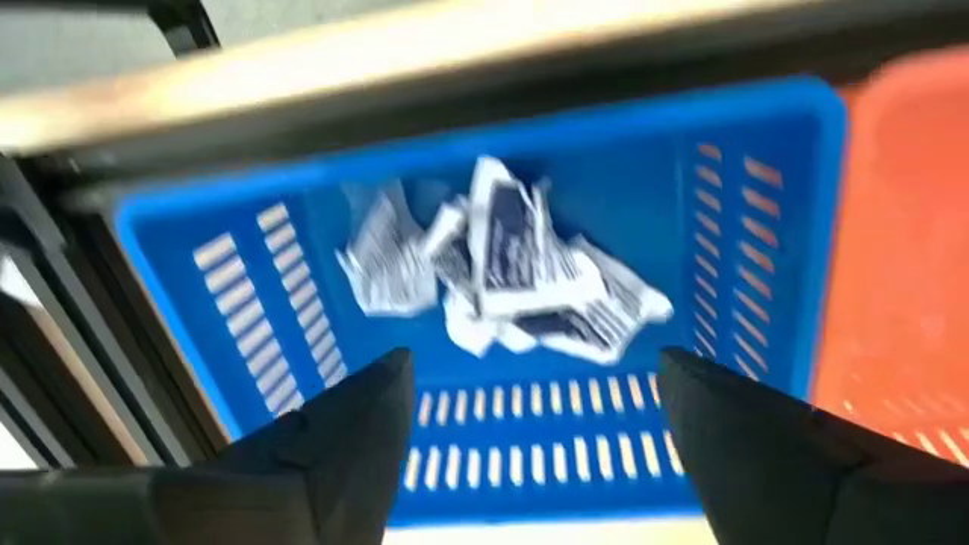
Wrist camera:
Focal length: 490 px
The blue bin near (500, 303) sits 49 millimeters from the gripper's fingertips.
